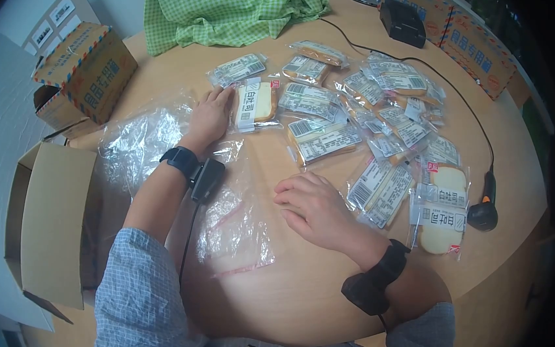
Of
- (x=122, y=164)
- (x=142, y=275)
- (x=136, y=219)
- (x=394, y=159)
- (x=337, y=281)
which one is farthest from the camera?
(x=122, y=164)

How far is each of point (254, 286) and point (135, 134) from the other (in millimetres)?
375

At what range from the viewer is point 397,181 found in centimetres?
28.0

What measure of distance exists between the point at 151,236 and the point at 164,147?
202mm

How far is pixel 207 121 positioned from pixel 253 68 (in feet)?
0.577

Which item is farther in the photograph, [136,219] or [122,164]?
[122,164]

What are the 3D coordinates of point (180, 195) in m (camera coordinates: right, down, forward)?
(-0.141, 0.032, 0.269)

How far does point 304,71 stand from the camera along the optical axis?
35.8 cm

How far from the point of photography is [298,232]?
25.3cm

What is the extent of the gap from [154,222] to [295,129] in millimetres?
257

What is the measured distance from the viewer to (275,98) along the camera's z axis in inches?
13.71

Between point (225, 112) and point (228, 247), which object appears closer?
point (228, 247)

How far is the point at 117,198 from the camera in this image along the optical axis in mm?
310

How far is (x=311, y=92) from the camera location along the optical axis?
352mm

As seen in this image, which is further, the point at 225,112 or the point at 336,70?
the point at 336,70

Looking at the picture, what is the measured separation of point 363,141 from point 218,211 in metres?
0.265

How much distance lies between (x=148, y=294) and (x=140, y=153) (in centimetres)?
29.4

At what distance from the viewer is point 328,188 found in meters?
0.264

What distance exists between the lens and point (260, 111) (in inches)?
13.37

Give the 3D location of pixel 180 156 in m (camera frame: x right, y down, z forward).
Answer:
(-0.142, -0.026, 0.269)

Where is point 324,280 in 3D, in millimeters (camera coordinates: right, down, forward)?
(69, 147, 245)

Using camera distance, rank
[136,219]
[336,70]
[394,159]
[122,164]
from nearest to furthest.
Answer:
[136,219] < [394,159] < [122,164] < [336,70]

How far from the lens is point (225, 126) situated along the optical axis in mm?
346
